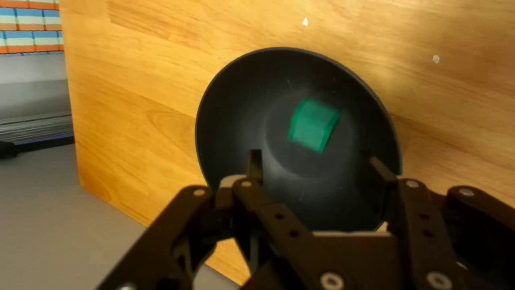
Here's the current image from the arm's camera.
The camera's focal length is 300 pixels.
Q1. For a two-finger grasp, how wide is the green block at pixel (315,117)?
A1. 37 millimetres

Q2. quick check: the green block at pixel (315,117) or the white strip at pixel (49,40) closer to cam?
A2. the green block

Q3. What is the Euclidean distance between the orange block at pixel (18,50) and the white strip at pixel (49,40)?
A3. 58 millimetres

